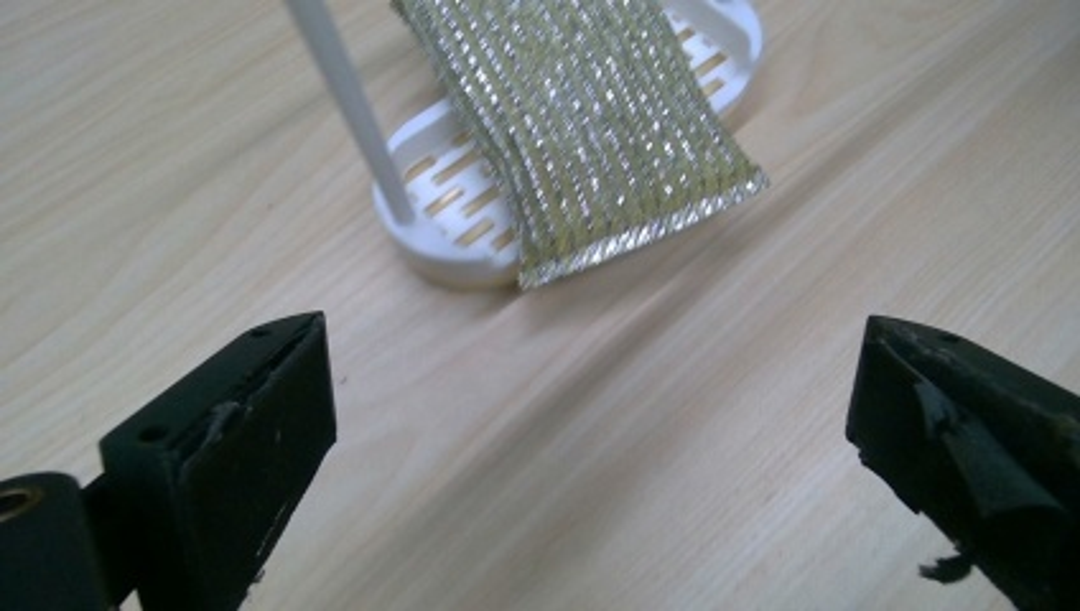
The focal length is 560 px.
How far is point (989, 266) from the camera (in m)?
0.209
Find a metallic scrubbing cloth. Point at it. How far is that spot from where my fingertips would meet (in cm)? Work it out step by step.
Where the fingertips would meet: pixel (587, 342), depth ≈ 11.4 cm
Metallic scrubbing cloth: pixel (617, 159), depth ≈ 18.0 cm
Forward = object depth - fingertip depth = 18.0 - 11.4 = 6.6 cm
Right of the fingertips ≈ 1.6 cm
Down from the fingertips ≈ -5.5 cm
Distance = √(forward² + right² + down²) = √(6.6² + 1.6² + (-5.5)²) = 8.7 cm
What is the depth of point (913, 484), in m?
0.079
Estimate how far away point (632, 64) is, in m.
0.189
